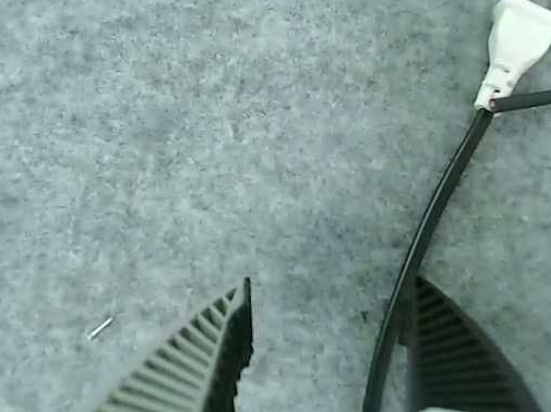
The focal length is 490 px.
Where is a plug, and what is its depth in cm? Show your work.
Pixel: (525, 31)
Edges: (493, 23), (537, 60)
Size in pixels = √((537 - 493)² + (60 - 23)²) = 57 px
True size ≈ 2.0 cm
Distance = focal length × true size / size in pixels = 490 × 2.0 / 57 = 17.2 cm
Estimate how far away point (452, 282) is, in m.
0.167
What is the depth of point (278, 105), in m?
0.173
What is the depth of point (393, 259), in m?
0.168
